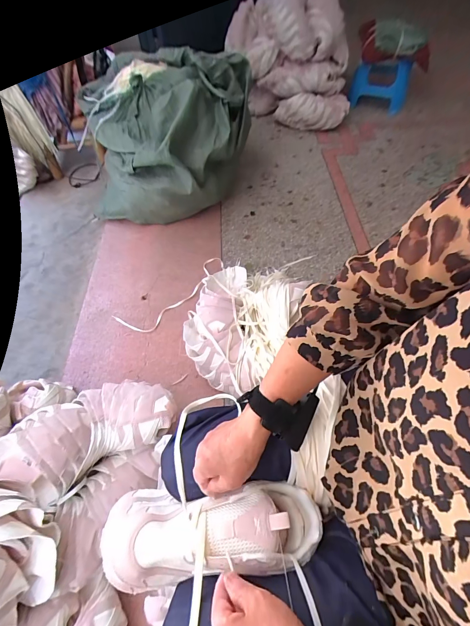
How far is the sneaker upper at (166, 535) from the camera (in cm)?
39.6
